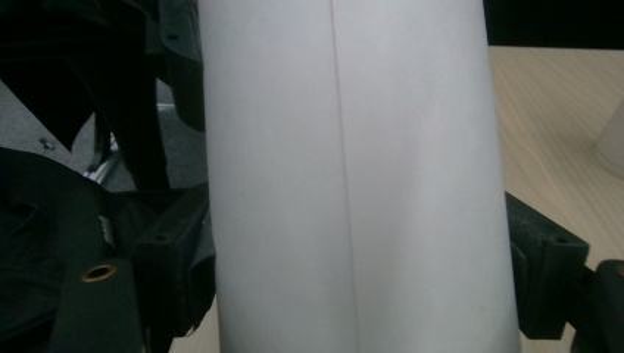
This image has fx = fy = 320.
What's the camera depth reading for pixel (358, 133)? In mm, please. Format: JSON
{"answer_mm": 61}
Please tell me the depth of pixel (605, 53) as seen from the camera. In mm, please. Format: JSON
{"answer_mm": 411}
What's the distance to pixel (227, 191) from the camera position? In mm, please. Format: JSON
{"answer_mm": 66}
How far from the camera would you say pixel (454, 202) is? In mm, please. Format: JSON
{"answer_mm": 62}
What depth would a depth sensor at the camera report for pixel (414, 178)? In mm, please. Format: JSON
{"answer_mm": 61}
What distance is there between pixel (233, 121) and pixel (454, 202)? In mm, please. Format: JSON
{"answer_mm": 47}
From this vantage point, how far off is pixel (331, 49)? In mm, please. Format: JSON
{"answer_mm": 62}
